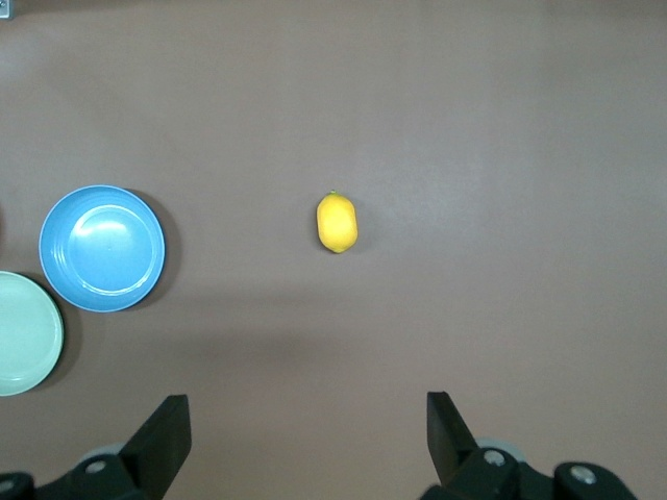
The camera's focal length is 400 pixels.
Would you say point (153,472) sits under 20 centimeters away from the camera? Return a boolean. True
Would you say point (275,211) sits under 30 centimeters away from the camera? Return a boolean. False
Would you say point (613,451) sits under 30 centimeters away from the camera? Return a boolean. False
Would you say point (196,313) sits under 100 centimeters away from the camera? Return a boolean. True
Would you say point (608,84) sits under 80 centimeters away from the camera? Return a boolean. True
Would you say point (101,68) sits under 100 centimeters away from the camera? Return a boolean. True
